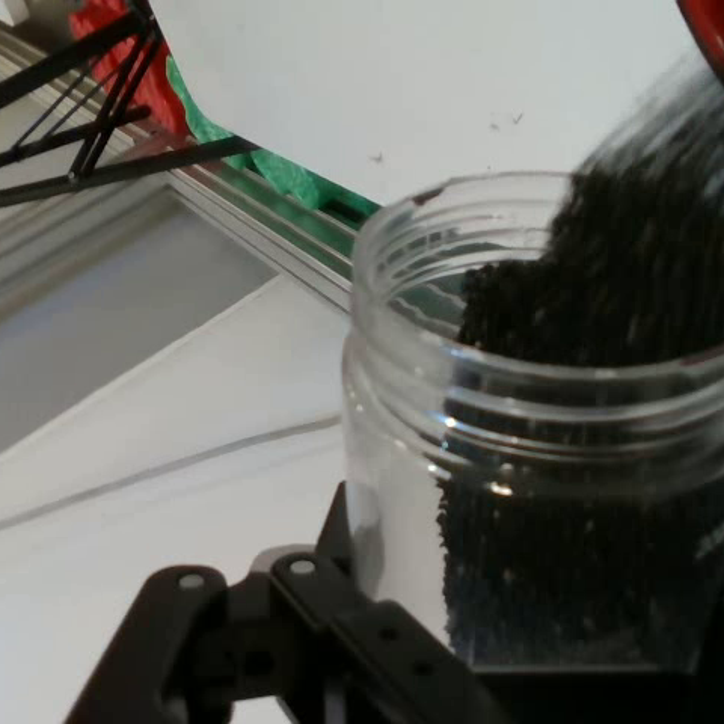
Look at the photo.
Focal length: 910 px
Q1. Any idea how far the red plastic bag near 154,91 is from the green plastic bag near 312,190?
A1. 318 mm.

